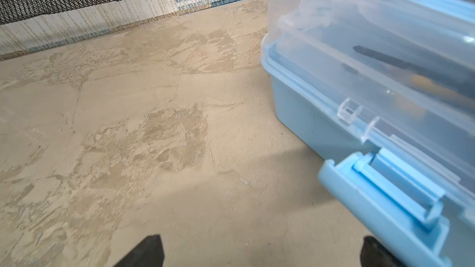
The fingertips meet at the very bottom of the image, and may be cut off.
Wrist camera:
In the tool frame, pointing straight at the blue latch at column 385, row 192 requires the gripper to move up.
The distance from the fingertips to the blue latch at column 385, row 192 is 59 millimetres.
